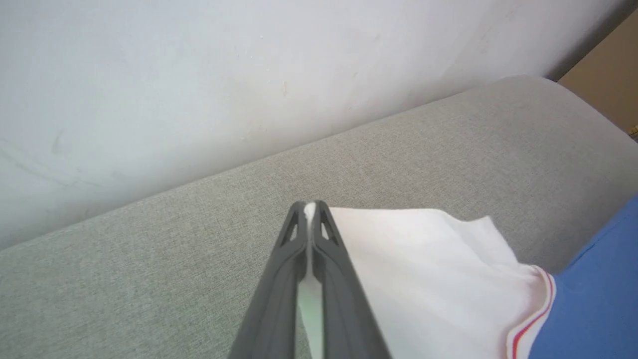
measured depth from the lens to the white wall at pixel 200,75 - 23.6 centimeters.
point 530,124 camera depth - 34.1 centimeters.
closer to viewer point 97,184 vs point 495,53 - Point 97,184.
